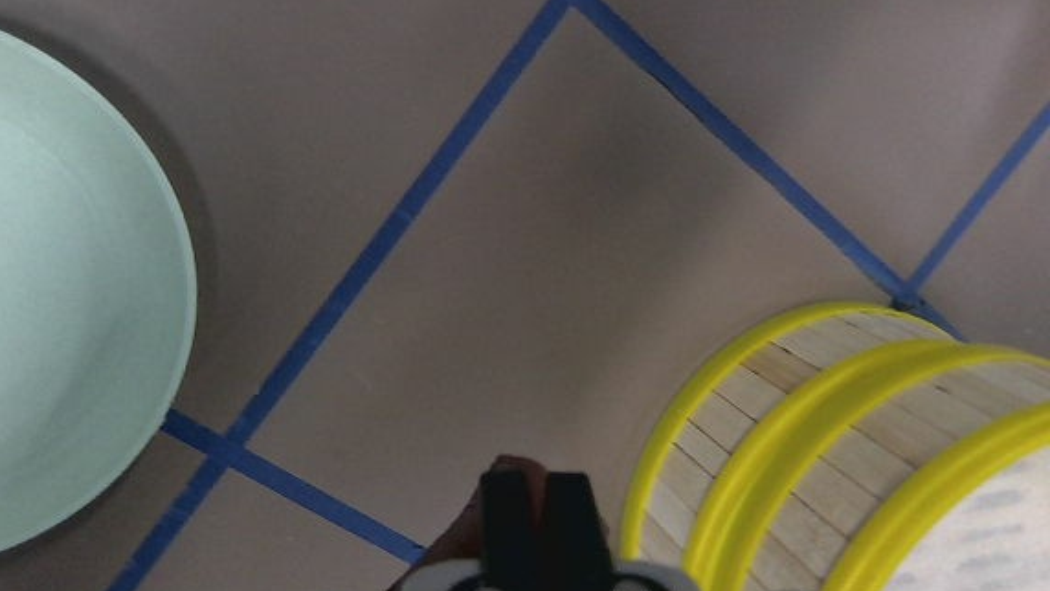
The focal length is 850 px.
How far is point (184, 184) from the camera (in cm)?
32.8
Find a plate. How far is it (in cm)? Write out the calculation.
Location: (35, 278)
Edge pixels: (35, 50), (35, 535)
Apparent span = 535 - 50 = 485 px
Physical span: about 17.7 cm
Distance from the camera = focal length * physical span / apparent span = 850 * 17.7 / 485 = 31.0 cm
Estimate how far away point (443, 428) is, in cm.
38.1
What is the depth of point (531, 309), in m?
0.382
